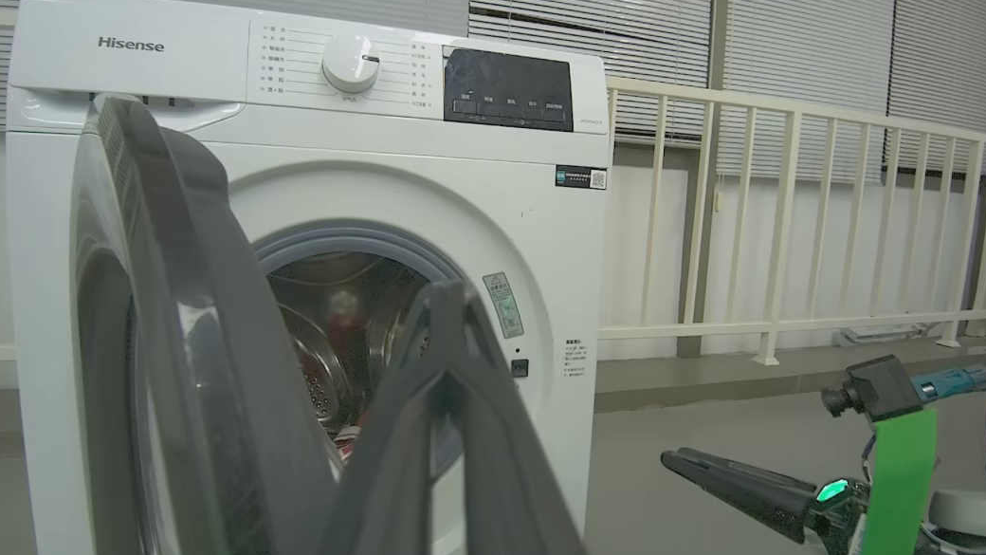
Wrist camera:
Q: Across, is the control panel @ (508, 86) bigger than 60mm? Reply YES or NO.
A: YES
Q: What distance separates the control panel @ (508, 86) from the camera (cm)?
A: 49cm
